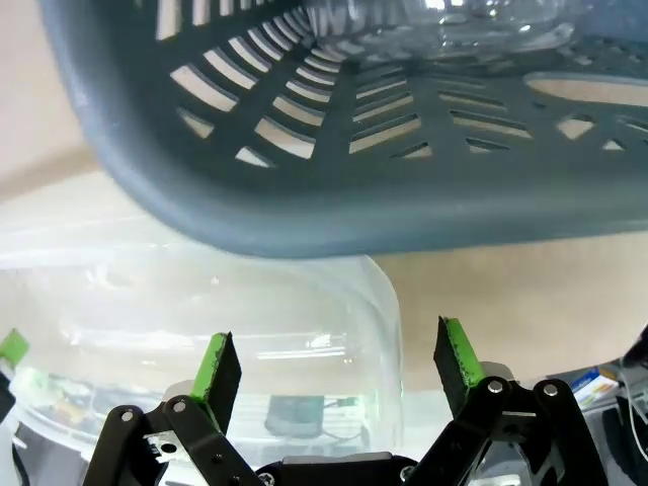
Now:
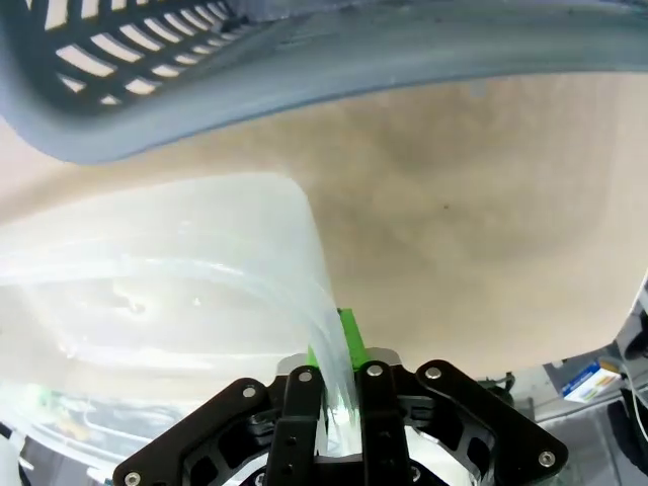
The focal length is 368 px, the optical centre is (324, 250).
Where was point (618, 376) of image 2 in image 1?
[615, 384]
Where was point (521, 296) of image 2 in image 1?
[543, 307]
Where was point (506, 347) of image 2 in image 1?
[521, 357]
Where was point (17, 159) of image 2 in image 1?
[21, 138]
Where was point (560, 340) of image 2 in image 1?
[574, 352]
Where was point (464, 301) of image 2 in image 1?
[486, 309]
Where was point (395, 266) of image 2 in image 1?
[421, 271]
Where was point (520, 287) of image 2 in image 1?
[544, 298]
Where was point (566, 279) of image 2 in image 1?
[588, 293]
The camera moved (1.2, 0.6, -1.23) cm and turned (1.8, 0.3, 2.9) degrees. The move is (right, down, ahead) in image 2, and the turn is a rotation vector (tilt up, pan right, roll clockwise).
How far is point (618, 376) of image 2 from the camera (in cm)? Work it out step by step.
Same point in image 1: (615, 384)
Lens distortion: too large to triangulate
Depth by eye ~ 101.2 cm
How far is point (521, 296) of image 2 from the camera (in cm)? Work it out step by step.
Same point in image 1: (543, 307)
Lens distortion: too large to triangulate
Depth by eye ~ 22.6 cm
